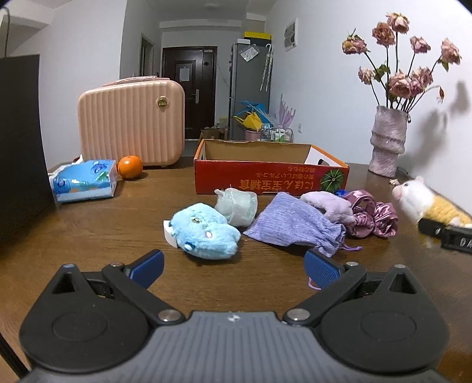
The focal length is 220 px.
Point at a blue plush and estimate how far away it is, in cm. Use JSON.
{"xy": [202, 232], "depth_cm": 24.6}
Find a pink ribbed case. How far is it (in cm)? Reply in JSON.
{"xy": [121, 120], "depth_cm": 49.0}
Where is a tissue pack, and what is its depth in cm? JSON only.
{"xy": [91, 180], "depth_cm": 36.5}
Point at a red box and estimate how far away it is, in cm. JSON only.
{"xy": [259, 166], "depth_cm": 41.0}
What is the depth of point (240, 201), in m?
0.304
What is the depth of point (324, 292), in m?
0.072
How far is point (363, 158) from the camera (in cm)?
105.2
